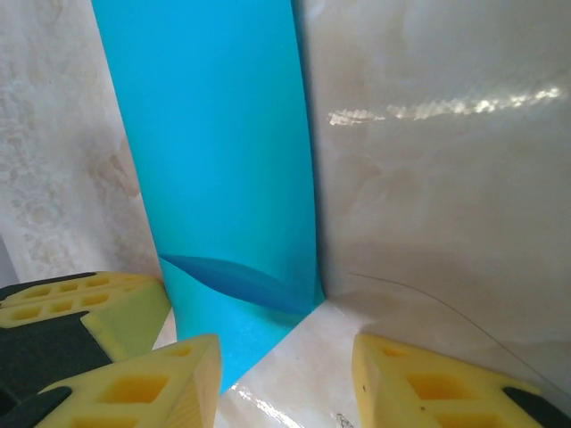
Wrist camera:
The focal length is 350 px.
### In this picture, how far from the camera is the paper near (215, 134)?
0.102 m.

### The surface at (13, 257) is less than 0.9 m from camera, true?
Yes.

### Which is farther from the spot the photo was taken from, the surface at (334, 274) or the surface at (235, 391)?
The surface at (235, 391).

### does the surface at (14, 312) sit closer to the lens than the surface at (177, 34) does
No.

